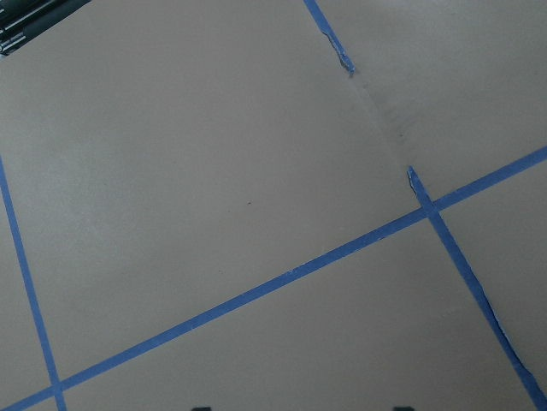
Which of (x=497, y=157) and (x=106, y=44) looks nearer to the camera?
(x=497, y=157)

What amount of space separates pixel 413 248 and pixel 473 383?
0.373 feet

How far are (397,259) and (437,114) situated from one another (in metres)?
0.135

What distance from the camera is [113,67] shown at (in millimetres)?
450

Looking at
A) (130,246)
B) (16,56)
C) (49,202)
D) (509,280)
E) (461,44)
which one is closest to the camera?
(509,280)

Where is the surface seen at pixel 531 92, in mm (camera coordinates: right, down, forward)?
(220, -98, 339)

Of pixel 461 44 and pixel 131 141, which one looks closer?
pixel 461 44

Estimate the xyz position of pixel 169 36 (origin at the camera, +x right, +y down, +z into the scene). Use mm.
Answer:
(-115, -189, 439)

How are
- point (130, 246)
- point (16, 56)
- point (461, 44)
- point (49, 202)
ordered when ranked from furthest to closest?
point (16, 56) > point (49, 202) > point (130, 246) > point (461, 44)

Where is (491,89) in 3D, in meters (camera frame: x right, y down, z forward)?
(0.190, -0.103, 0.347)

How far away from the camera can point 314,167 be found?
374 millimetres

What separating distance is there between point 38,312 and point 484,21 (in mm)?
525

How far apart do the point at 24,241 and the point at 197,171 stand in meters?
0.216

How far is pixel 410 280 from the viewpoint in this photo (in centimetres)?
33.8

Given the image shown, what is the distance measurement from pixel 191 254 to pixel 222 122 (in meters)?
0.137

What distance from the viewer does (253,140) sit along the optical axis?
0.394 meters

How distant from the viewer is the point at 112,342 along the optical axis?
1.295 ft

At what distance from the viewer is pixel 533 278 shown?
0.316 metres

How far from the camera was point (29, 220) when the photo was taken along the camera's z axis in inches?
17.48

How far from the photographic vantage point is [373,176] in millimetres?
359

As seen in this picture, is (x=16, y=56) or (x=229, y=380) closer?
(x=229, y=380)

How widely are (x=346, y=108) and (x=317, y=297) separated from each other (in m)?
0.178

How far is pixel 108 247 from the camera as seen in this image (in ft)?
1.358
